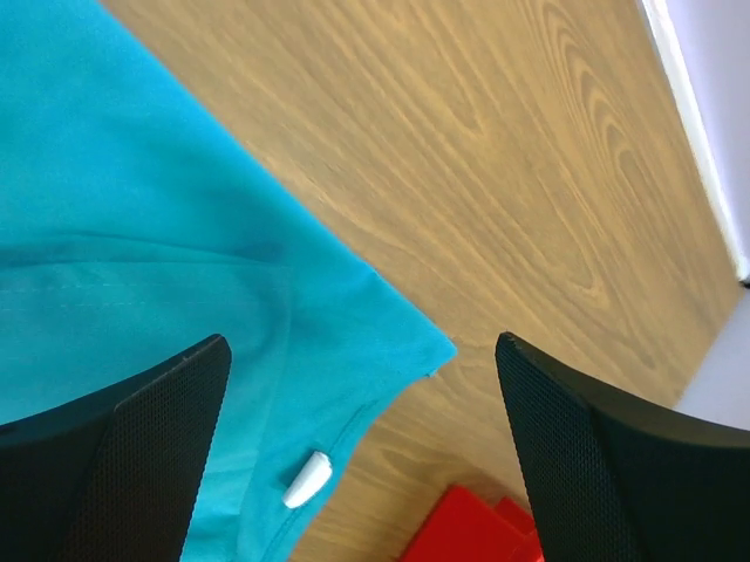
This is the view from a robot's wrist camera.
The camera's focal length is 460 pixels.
Relative to my fingers, the small white label at pixel (307,479) is on my left.
